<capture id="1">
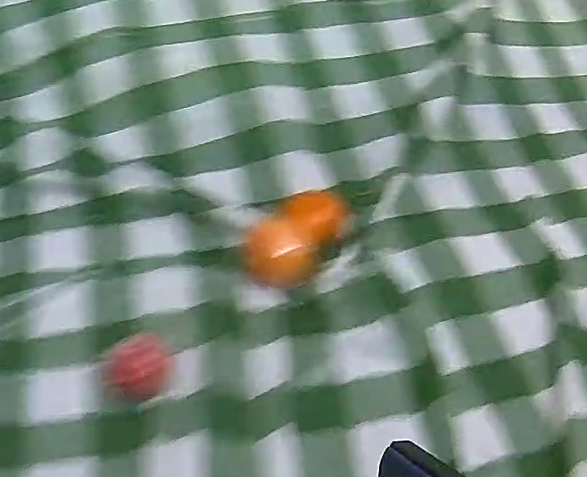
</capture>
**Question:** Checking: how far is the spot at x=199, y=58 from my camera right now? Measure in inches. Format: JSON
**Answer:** {"result_in": 19.8}

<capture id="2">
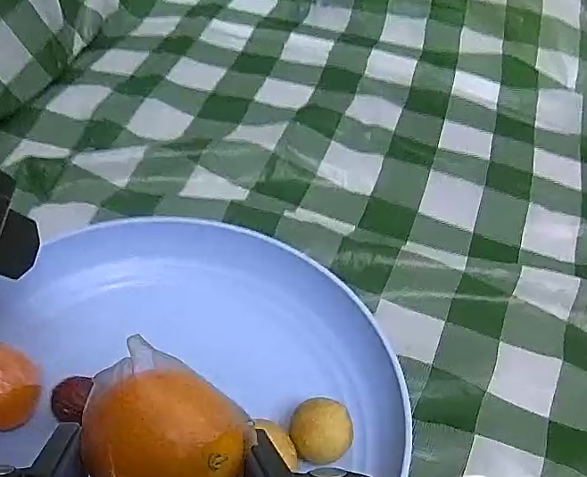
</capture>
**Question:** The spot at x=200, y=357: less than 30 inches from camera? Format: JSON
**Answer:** {"result": true}

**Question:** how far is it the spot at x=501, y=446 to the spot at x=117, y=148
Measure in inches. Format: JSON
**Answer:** {"result_in": 10.5}

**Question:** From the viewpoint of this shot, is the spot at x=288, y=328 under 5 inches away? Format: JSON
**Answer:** {"result": false}

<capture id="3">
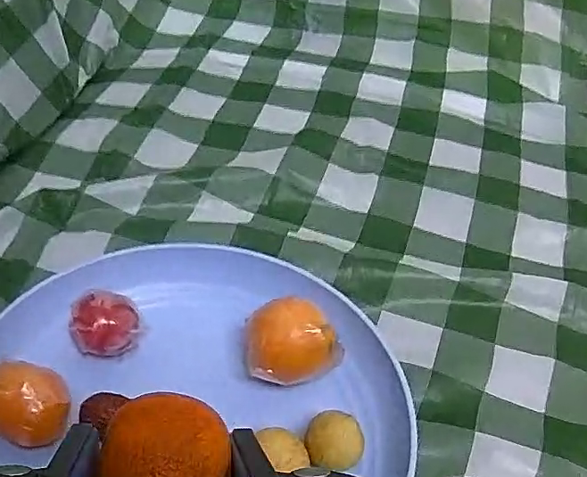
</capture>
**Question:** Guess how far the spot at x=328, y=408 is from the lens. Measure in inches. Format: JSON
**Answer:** {"result_in": 11.3}

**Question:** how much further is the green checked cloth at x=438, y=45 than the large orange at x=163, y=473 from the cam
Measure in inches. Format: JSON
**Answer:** {"result_in": 15.9}

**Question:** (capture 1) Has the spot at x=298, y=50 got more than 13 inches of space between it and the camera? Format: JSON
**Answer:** {"result": true}

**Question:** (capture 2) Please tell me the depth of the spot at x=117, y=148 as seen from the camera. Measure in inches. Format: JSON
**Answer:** {"result_in": 15.1}

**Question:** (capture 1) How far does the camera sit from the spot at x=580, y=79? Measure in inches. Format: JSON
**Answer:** {"result_in": 20.4}

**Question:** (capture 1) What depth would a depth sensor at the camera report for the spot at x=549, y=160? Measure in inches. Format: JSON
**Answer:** {"result_in": 18.1}

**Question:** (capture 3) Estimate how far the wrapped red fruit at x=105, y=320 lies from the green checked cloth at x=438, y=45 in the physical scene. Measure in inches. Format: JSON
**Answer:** {"result_in": 14.2}

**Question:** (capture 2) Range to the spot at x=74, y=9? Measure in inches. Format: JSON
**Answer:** {"result_in": 17.5}

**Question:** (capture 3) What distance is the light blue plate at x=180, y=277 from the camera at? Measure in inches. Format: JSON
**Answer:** {"result_in": 13.0}

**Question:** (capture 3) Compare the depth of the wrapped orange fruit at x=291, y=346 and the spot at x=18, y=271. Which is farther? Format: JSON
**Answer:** {"result": "spot at x=18, y=271"}

